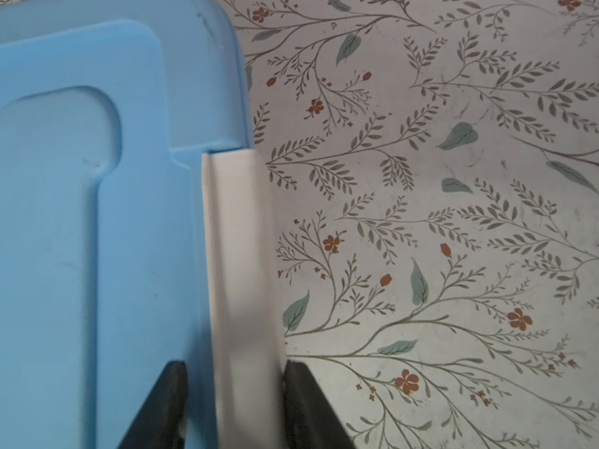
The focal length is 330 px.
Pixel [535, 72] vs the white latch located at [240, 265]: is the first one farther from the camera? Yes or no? yes
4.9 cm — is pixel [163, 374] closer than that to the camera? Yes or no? no
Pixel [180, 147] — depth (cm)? About 9.9 cm from the camera.
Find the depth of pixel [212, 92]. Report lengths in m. Estimated at 0.101 m.
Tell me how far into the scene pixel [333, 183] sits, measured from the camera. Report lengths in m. 0.286 m, roughly.
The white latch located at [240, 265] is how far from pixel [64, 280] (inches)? Close to 2.3 in.
